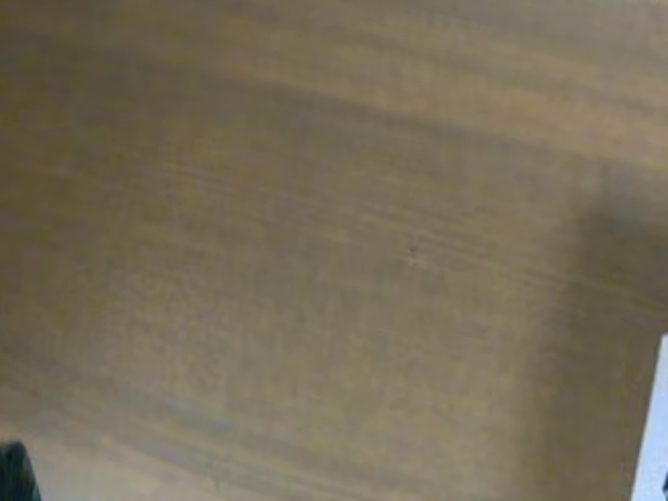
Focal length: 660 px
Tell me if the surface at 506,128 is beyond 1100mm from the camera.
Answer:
nope
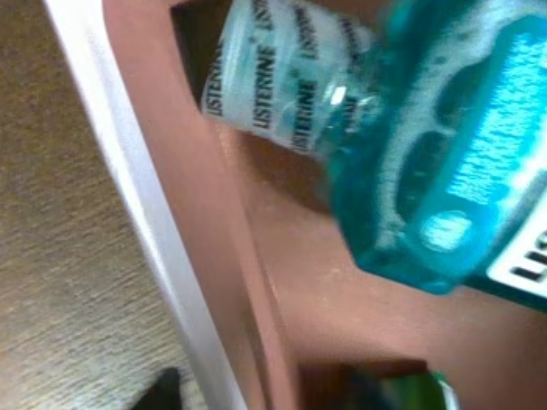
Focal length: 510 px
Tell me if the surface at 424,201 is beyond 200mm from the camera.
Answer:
nope
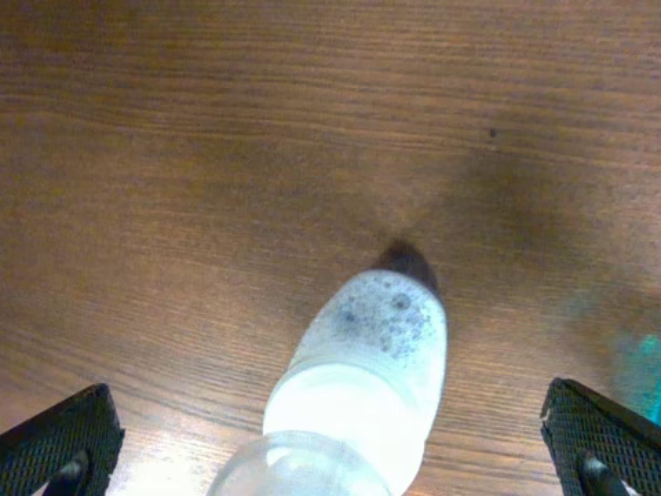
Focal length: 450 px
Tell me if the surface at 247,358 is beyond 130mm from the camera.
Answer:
yep
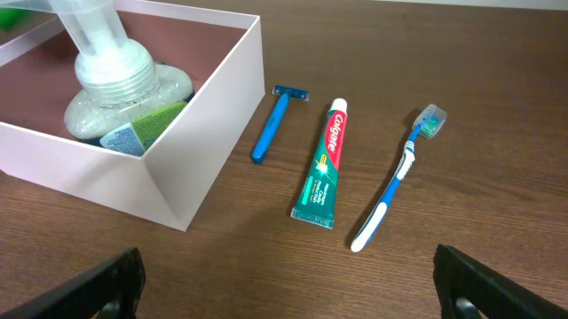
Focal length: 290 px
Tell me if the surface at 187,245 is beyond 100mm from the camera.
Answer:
yep
